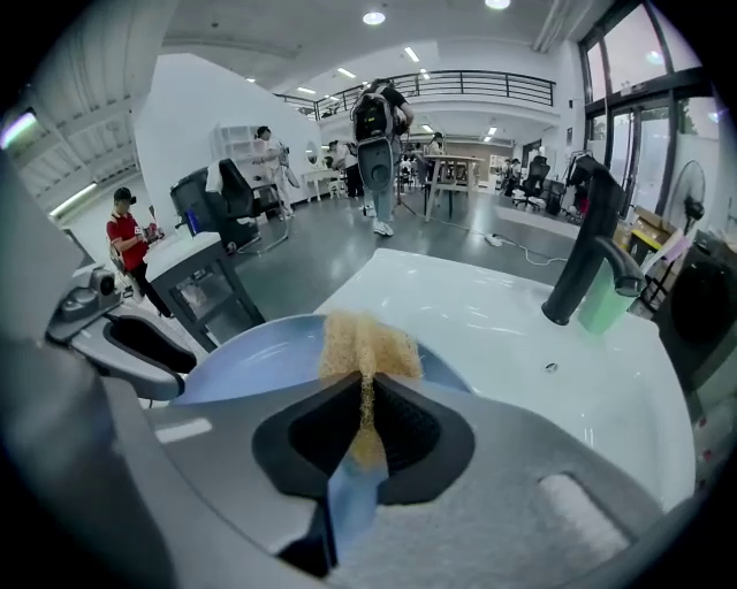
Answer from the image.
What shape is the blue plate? The blue plate is round.
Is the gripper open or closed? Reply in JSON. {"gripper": "closed"}
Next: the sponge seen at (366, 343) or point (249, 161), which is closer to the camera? Pretty sure it's the sponge seen at (366, 343).
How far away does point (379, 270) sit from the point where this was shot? Estimated at 27.4 cm.
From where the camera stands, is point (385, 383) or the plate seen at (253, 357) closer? Point (385, 383) is closest.
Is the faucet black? Yes, the faucet is black.
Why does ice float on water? Ice floats because it is less dense than liquid water.
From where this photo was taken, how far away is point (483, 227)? Depth: 166.3 cm.
